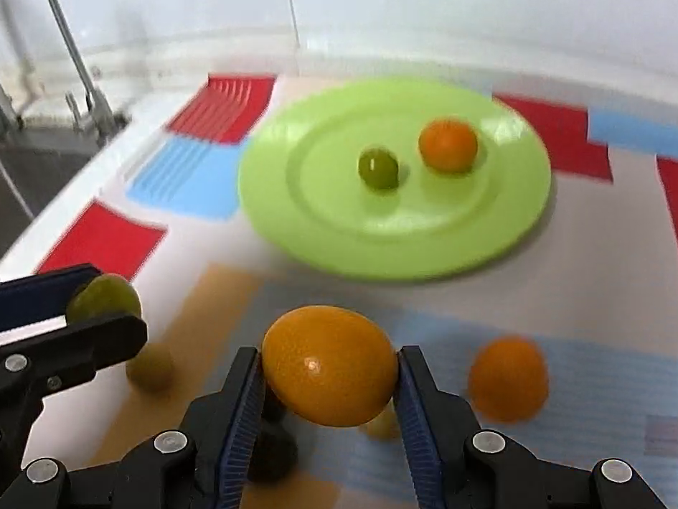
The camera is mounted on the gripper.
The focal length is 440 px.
how wide would u say the small orange fruit near 327,360 is
[mm] Just the number.
Answer:
35
From the camera's point of view, is the yellow fruit near 107,295 or the green plate farther away?
Answer:
green plate
